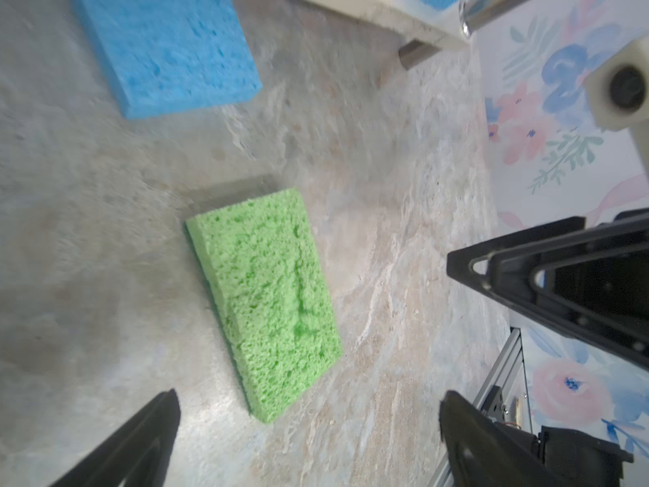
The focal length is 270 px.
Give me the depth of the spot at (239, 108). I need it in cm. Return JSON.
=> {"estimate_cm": 17.2}
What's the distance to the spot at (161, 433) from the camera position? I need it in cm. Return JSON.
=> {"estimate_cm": 7.8}
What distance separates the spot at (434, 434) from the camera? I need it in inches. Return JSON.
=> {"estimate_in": 13.0}
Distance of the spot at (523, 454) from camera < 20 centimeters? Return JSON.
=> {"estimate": true}
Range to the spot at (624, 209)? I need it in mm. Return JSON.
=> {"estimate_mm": 513}
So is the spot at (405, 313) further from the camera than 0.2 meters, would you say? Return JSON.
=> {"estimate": true}
